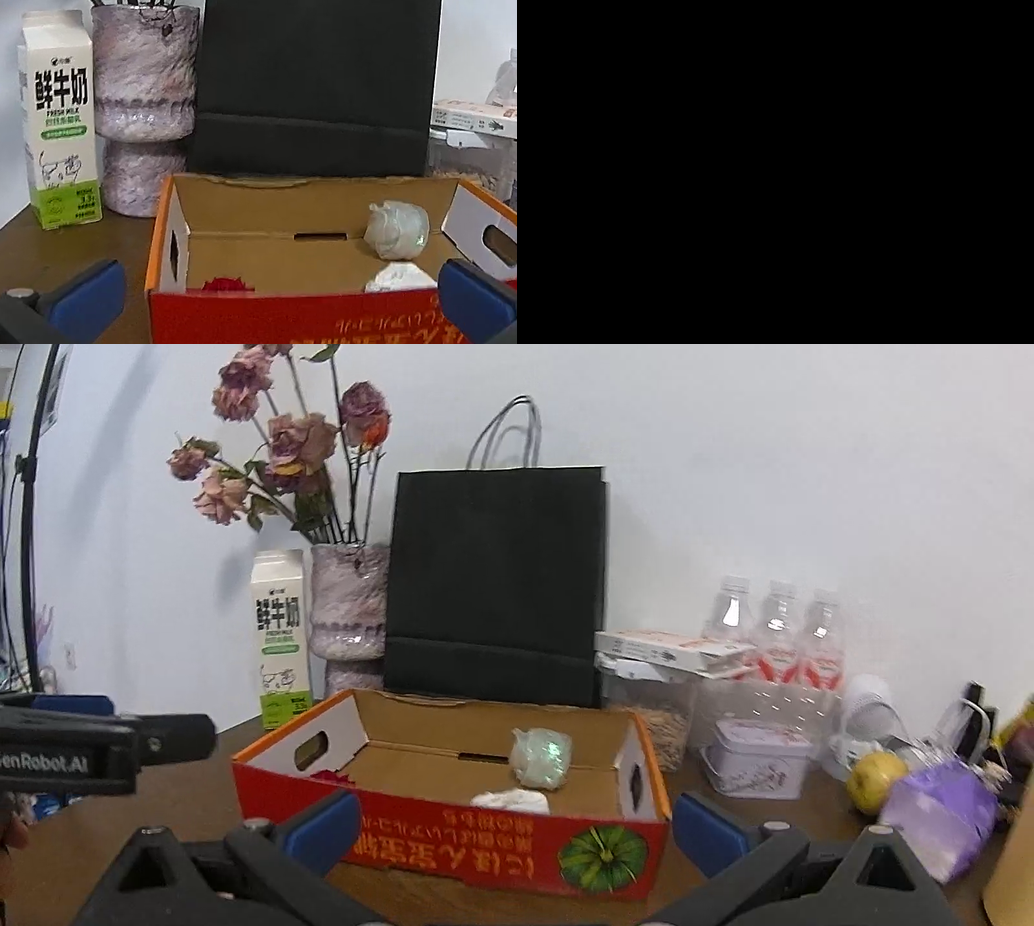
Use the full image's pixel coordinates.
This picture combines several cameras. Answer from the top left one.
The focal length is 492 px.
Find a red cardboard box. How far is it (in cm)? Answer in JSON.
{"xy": [351, 335], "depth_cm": 30.5}
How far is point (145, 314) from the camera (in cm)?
37.1
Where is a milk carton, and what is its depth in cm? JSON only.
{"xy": [60, 125], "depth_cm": 48.3}
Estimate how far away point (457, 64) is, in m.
0.632
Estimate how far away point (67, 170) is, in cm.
49.8
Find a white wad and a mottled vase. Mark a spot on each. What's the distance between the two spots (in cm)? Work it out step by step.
White wad: at (395, 227), depth ~ 46.8 cm
Mottled vase: at (146, 112), depth ~ 51.4 cm
Offset in the image plane ~ 28.2 cm
Depth offset = 51.4 - 46.8 = 4.6 cm
Total distance = sqrt(offset in the image plane**2 + depth offset**2) = sqrt(28.2**2 + 4.6**2) = 28.6 cm
